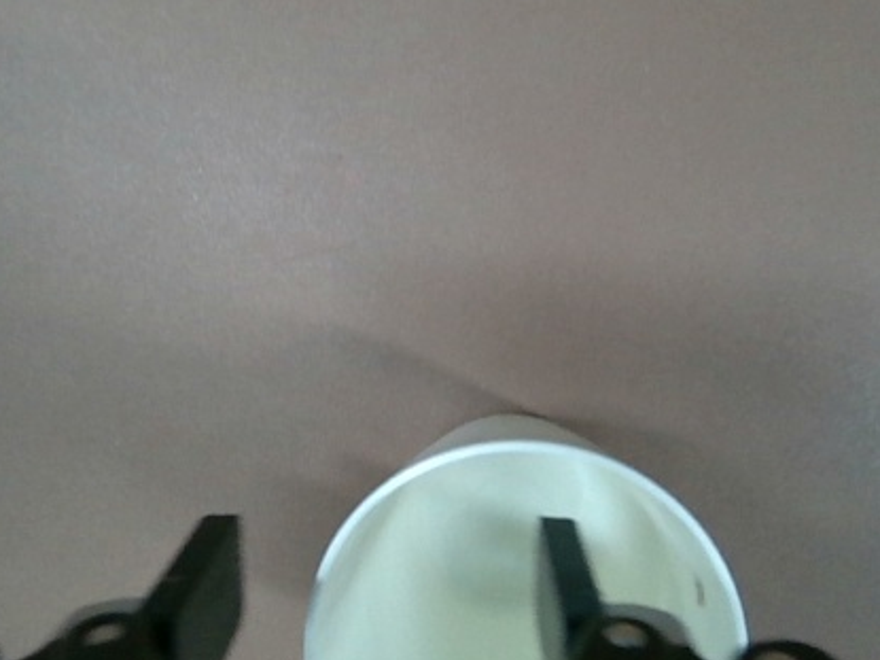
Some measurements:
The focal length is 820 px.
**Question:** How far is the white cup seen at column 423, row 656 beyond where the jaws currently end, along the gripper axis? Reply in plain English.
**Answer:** Projected onto the approach axis, the distance from the fingertips to the white cup seen at column 423, row 656 comes to 2.2cm.

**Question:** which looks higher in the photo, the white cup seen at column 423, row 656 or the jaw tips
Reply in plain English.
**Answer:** The jaw tips are higher in the photo.

